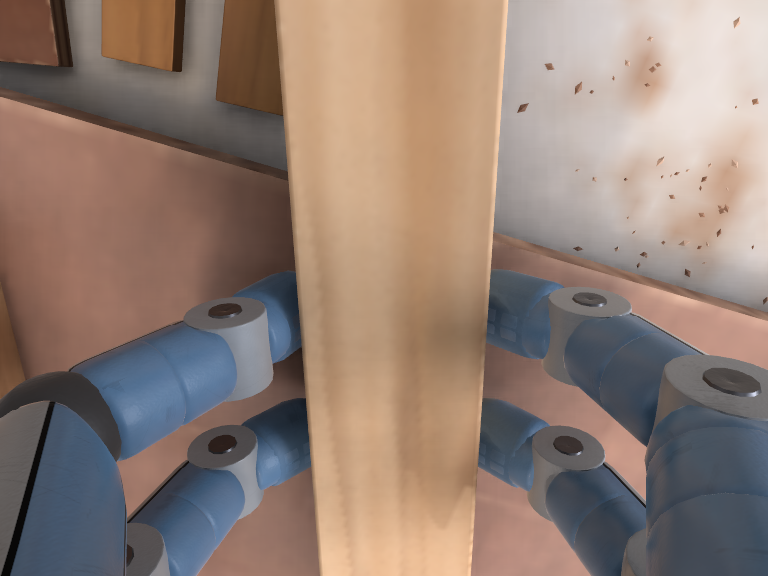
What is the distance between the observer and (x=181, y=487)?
10.8 centimetres

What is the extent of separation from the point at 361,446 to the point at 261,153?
8.9 centimetres

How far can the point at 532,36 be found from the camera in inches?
5.45

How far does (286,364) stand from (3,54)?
11.3cm

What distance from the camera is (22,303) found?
149 millimetres

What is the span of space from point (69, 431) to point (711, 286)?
0.176 m

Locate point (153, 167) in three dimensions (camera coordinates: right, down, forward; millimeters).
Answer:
(-60, -31, 134)

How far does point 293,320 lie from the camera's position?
11.3 cm

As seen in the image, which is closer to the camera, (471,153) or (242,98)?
(471,153)

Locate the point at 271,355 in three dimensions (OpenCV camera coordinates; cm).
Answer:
(-2.4, 1.4, 10.9)

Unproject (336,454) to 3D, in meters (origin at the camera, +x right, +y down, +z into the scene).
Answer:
(-0.011, 0.039, 0.121)

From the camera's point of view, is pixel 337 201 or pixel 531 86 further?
pixel 531 86

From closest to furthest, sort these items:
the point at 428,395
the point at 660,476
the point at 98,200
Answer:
the point at 660,476 < the point at 428,395 < the point at 98,200

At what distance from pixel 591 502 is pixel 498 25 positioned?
0.093 meters

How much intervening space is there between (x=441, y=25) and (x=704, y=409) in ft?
0.238

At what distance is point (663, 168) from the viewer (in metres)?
0.150

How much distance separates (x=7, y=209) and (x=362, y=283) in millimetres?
105

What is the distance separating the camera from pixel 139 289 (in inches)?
5.77

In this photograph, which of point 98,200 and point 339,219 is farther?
point 98,200

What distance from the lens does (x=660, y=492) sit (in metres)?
0.062

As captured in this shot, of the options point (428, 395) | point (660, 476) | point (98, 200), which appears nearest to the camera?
point (660, 476)

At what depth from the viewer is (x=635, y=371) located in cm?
8.4

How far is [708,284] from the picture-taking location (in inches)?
6.42
